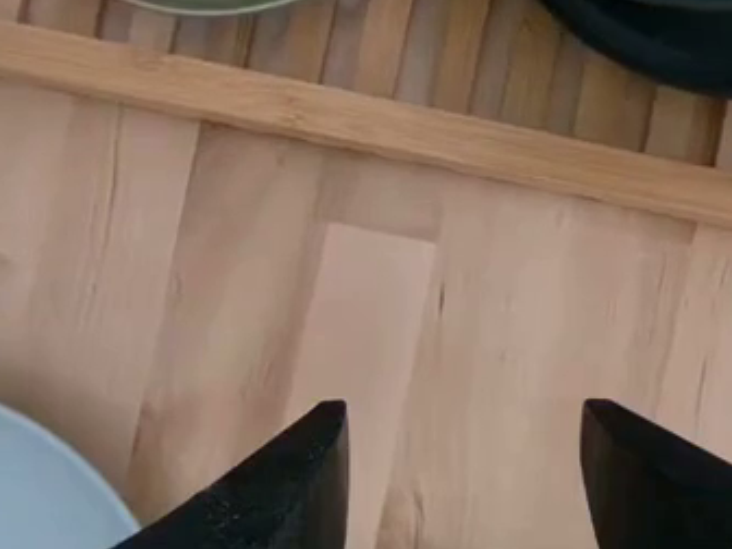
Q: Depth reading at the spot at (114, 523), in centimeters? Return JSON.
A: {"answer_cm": 22.8}
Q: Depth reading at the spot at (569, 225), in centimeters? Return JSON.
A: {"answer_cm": 25.5}
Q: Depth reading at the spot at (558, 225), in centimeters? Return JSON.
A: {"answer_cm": 25.5}
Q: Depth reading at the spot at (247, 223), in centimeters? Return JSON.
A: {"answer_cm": 25.5}
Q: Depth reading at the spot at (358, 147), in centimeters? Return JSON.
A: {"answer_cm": 25.2}
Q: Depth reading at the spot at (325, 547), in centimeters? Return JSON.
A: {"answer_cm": 8.3}
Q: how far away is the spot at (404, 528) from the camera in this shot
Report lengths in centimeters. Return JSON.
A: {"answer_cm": 24.9}
